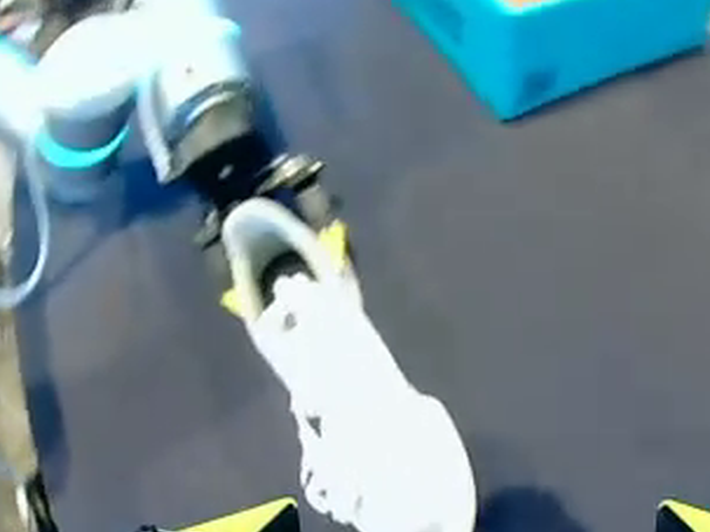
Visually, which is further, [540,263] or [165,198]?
[165,198]

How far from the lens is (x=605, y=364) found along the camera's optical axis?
353 millimetres

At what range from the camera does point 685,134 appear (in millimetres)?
418

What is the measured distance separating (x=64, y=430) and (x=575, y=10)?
0.664m

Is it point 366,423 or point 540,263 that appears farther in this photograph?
point 540,263

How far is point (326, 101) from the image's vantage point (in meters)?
0.543

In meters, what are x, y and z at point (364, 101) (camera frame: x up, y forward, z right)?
(0.181, 0.527, 0.004)

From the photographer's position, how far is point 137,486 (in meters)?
0.422

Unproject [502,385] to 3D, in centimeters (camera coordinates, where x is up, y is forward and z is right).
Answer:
(-9.5, 37.0, 11.6)

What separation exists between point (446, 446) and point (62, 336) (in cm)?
47.4

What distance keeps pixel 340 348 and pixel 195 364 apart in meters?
0.203

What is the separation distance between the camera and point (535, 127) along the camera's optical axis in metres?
0.460

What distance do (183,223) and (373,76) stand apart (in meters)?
0.265

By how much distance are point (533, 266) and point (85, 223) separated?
0.545 m

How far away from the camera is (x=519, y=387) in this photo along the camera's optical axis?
0.366 metres

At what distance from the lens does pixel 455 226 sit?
43.7cm

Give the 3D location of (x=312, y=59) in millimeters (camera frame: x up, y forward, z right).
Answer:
(256, 582, -64)

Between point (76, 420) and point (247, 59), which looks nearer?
point (76, 420)

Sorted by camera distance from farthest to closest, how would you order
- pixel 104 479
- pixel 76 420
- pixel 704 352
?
1. pixel 76 420
2. pixel 104 479
3. pixel 704 352

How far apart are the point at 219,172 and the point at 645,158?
392mm

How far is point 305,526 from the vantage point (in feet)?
1.204

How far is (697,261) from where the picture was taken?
36.4 cm

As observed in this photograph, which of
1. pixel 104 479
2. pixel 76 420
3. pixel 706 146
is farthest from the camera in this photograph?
pixel 76 420
